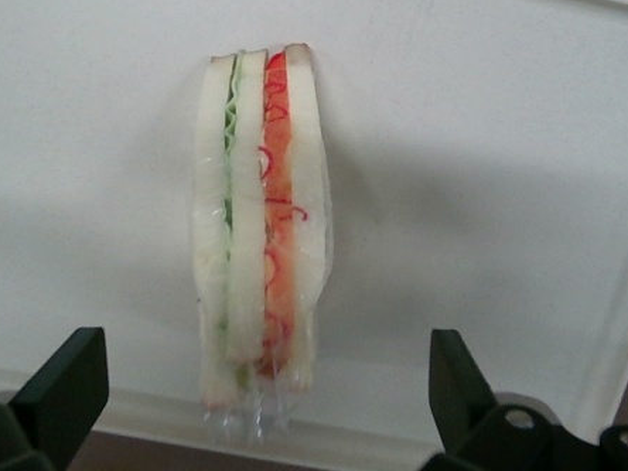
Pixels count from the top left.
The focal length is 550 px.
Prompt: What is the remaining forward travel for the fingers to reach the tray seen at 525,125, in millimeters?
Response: 110

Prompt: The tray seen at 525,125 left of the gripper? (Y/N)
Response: N.

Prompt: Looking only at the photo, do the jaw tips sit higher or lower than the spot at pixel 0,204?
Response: Lower.

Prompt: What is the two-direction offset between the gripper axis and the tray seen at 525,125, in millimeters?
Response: 115 to the right, 52 up

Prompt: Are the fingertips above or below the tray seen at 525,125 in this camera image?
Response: Below.

